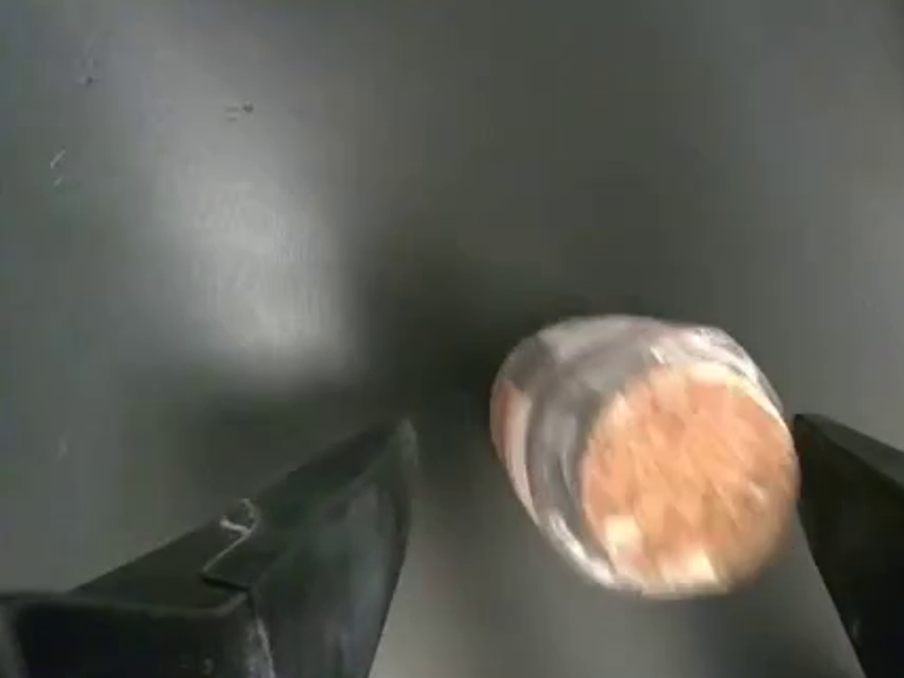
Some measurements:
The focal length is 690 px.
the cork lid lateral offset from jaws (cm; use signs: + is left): -0.8
